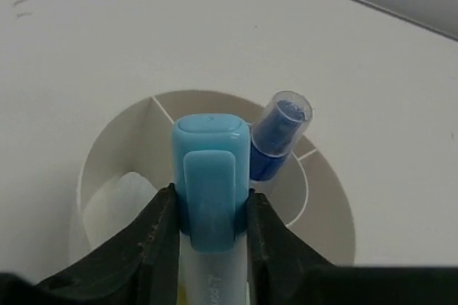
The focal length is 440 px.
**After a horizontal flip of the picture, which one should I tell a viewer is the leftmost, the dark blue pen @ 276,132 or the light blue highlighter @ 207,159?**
the dark blue pen

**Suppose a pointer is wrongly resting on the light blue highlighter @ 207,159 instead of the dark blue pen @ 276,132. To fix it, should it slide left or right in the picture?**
right

